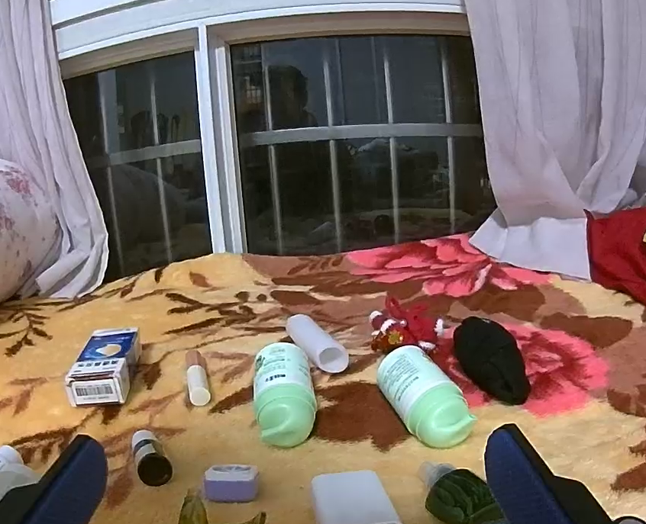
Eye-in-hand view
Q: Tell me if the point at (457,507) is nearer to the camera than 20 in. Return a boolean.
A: true
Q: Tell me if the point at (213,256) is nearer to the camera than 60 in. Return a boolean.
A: true
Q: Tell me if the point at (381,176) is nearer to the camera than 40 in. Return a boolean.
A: true
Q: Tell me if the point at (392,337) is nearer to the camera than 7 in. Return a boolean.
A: false
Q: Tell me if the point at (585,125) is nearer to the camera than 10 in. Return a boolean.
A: false
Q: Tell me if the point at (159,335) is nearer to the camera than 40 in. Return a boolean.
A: true
